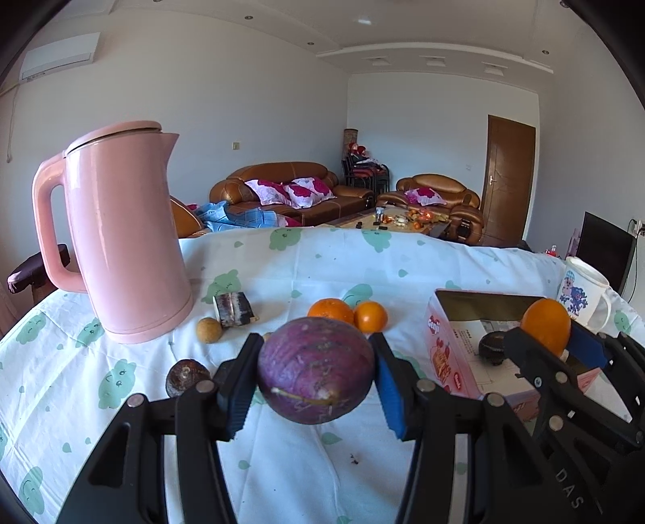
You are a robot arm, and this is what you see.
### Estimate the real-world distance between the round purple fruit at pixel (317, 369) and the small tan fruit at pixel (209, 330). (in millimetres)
177 millimetres

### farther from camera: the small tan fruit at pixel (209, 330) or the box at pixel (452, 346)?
The small tan fruit

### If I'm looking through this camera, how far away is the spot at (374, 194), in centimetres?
355.4 centimetres

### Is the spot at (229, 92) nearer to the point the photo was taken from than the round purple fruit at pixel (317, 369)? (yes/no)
No

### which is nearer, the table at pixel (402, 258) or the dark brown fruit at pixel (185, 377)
The dark brown fruit

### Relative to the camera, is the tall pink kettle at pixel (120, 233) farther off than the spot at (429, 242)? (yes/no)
No

